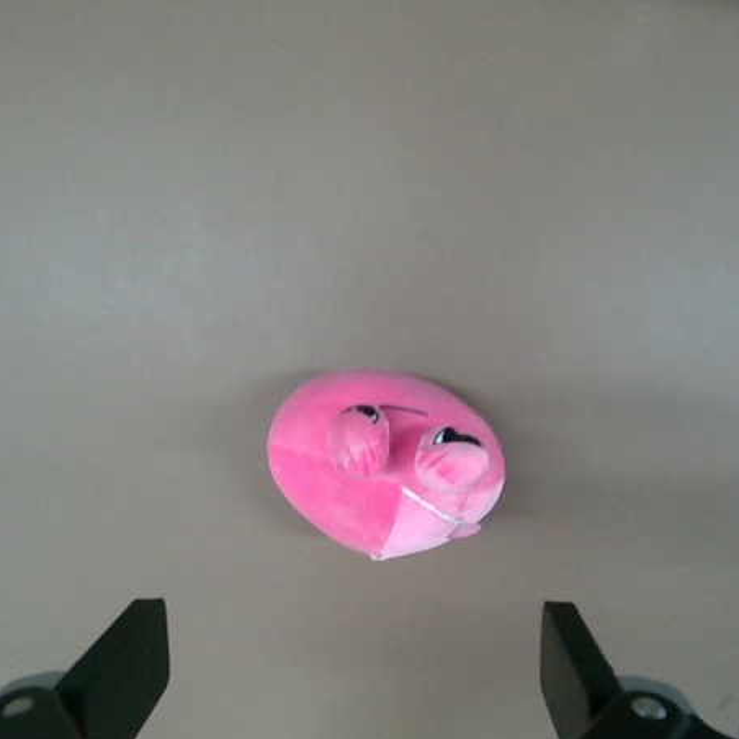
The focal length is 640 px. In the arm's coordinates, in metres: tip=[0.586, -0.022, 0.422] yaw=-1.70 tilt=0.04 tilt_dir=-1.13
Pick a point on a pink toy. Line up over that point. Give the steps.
Pink toy: pixel (381, 466)
Going straight down, the gripper lands at: (364, 470)
Offset right in the picture: about 0.011 m
Offset up in the picture: about 0.000 m
Picture right, in the arm's axes = (cos(yaw), sin(yaw)) = (cos(-1.70), sin(-1.70)) = (-0.129, -0.992)
Picture up, in the arm's axes = (-sin(yaw), cos(yaw)) = (0.992, -0.129)
Move = offset right * picture right + offset up * picture up = 0.011 * (-0.129, -0.992) + 0.000 * (0.992, -0.129) = (-0.001, -0.011) m
New position = tip + move = (0.586, -0.022) + (-0.001, -0.011) = (0.585, -0.033) m
Distance to move = sqrt((-0.001)^2 + (-0.011)^2) = 0.011 m
Lined up already (within 0.02 m)? 0.011 < 0.02, so yes
